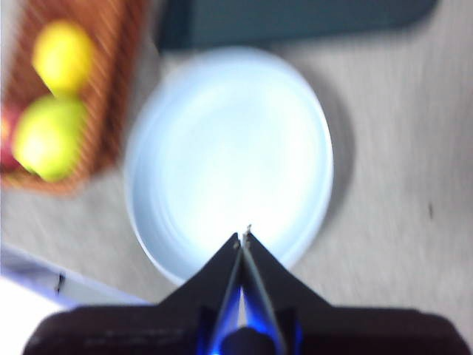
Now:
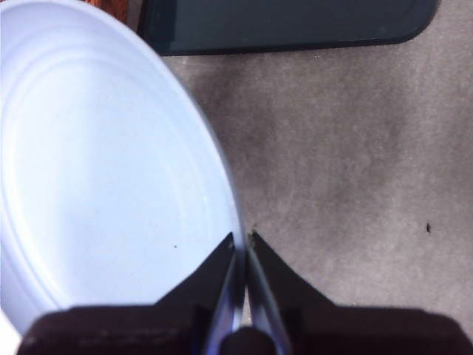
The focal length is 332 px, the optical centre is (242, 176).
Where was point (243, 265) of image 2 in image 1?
on the gripper
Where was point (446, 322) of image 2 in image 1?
on the gripper
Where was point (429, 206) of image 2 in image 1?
[431, 189]
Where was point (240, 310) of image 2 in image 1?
moved
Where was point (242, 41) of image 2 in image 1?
[249, 35]
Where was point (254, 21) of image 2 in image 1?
[261, 14]
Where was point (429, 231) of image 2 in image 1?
[431, 213]
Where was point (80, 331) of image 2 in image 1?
on the gripper
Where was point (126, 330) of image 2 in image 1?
on the gripper
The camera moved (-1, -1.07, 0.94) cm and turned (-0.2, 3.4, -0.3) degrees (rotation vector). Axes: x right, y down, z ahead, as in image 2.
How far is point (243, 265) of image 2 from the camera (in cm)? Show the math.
Match in image 1: it moves with the camera, so can't triangulate
Estimated depth ≈ 11.6 cm
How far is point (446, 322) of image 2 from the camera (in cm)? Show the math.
Match in image 1: it moves with the camera, so can't triangulate
Estimated depth ≈ 5.6 cm
